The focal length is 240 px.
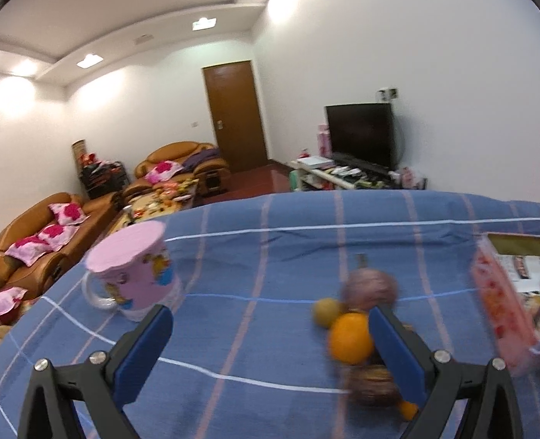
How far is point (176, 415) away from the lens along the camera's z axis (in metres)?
0.12

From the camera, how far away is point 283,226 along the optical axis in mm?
280

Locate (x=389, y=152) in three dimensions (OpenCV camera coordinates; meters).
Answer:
(0.769, -0.447, 1.352)

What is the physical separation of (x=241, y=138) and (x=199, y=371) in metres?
4.34

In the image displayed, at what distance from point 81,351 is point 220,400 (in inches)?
7.18

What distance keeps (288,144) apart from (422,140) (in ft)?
7.91

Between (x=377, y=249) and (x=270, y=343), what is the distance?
152 millimetres

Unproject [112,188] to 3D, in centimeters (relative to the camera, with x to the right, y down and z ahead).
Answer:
(-252.4, -55.7, 316.0)

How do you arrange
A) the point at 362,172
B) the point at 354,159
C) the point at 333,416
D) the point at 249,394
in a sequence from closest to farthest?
the point at 333,416 < the point at 249,394 < the point at 362,172 < the point at 354,159

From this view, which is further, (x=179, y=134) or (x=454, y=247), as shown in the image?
(x=179, y=134)

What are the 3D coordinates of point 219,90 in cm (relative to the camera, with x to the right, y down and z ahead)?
(-89.0, -232.5, 372.9)

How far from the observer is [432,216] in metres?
0.23

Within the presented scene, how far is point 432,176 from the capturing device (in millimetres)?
1191

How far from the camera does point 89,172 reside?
3.00 metres

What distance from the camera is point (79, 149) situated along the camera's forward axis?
123.73 inches

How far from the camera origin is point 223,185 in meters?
3.25

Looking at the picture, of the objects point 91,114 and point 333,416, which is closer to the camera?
point 333,416

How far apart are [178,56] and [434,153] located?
419.7 centimetres

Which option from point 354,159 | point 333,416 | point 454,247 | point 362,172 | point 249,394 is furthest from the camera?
point 354,159

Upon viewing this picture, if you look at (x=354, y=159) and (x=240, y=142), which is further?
(x=240, y=142)

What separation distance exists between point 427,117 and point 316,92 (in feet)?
4.79

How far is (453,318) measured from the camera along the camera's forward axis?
153 mm

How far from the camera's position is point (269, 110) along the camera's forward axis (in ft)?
12.56
